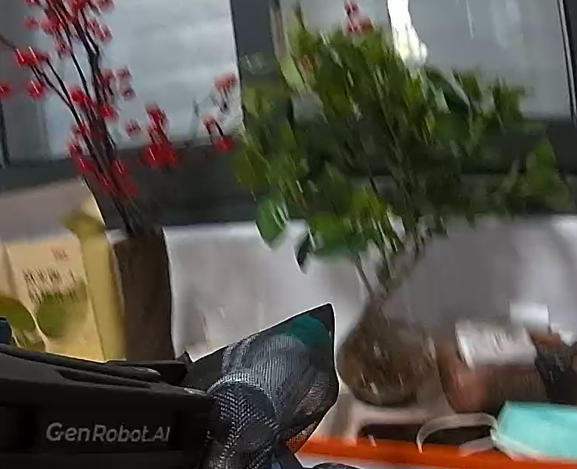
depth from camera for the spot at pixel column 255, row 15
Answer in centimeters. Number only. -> 61.2
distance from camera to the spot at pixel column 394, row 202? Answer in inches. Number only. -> 16.4
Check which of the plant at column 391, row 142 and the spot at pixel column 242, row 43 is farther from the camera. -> spot at pixel column 242, row 43
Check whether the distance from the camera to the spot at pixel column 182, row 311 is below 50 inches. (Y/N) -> Y
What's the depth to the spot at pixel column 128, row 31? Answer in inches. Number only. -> 28.1
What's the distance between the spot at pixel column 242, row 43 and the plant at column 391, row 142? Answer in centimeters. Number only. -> 28.4
